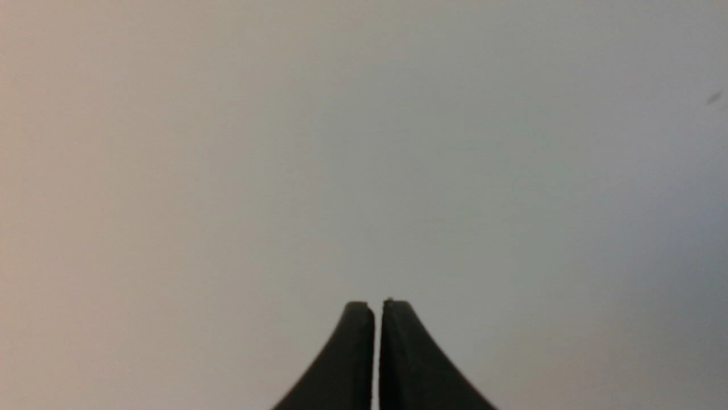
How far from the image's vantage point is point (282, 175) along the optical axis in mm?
272

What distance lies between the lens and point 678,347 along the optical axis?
260 mm

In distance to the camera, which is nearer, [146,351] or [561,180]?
[561,180]

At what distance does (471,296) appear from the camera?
0.261 m

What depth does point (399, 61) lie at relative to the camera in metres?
0.261

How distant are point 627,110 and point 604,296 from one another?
0.091 metres

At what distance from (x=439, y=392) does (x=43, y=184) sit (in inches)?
11.21

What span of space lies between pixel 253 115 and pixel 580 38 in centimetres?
16.8

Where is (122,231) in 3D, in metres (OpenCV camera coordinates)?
(-0.135, 0.011, 0.286)

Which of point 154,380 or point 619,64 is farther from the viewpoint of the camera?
point 154,380

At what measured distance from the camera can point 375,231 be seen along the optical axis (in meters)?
0.267

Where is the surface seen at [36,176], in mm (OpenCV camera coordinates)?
(-182, -19, 286)

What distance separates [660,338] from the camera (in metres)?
0.258

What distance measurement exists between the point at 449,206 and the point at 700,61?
0.139m

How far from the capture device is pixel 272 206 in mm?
274

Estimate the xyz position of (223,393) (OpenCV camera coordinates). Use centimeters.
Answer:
(-8.0, 10.2, 28.8)

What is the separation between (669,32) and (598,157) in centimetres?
6.8

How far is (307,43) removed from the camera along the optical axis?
10.47 inches

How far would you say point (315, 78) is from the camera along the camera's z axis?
0.267m

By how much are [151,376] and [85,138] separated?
5.43 inches
